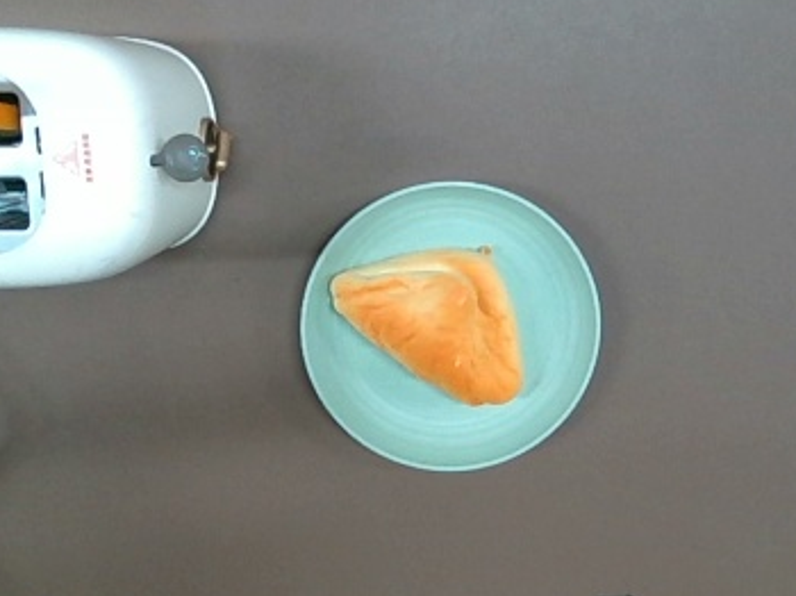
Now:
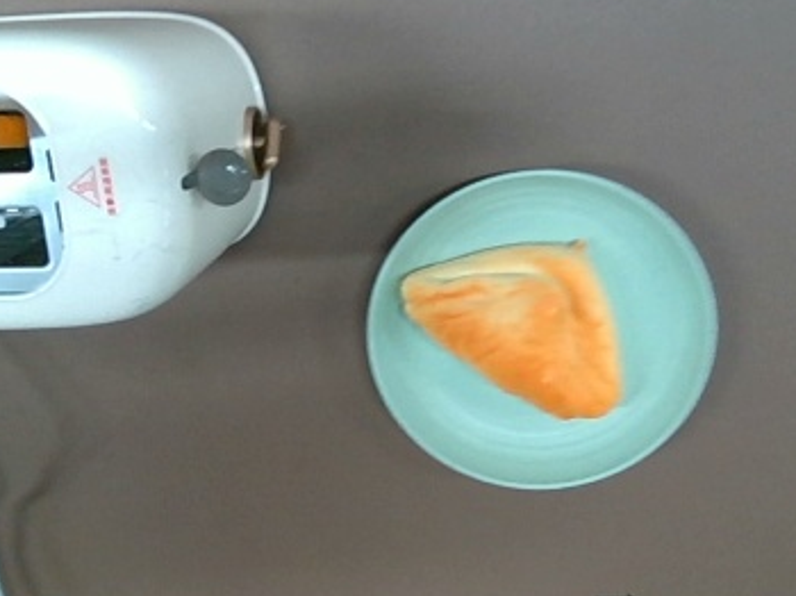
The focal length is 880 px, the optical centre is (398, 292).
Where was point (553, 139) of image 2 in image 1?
[464, 159]
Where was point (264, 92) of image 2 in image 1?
[216, 110]
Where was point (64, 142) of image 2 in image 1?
[51, 120]
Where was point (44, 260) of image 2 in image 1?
[25, 224]
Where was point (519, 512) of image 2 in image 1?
[433, 498]
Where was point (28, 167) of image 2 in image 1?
[18, 140]
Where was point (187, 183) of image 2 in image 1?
[155, 161]
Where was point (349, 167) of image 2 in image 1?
[287, 179]
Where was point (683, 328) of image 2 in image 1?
[575, 325]
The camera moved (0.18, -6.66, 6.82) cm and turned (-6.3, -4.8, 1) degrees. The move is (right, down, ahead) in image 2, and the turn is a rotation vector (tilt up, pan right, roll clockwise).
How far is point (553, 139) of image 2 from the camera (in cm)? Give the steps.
Same point in image 1: (464, 159)
Lens distortion: small
With the camera's turn undone = (464, 159) rotated by (6.3, 4.8, -1) degrees = (538, 54)
Disparity in y = 54 - 139 = -85 px
Pixels from centre = 54 - 292 = -238 px
Depth = (focal length * move down - pixels from centre * move ahead) / disparity = (880 * (-6.66) - (-238) * 6.82) / (-85) = (-5860.8 - (-1623.16)) / (-85) = -4237.64 / (-85) = 49.9 cm
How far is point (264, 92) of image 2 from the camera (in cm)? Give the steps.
Same point in image 1: (216, 110)
Lens distortion: small
With the camera's turn undone = (216, 110) rotated by (6.3, 4.8, -1) degrees = (284, 12)
Disparity in y = 12 - 92 = -80 px
Pixels from centre = 12 - 292 = -280 px
Depth = (focal length * move down - pixels from centre * move ahead) / disparity = (880 * (-6.66) - (-280) * 6.82) / (-80) = (-5860.8 - (-1909.6)) / (-80) = -3951.2 / (-80) = 49.4 cm
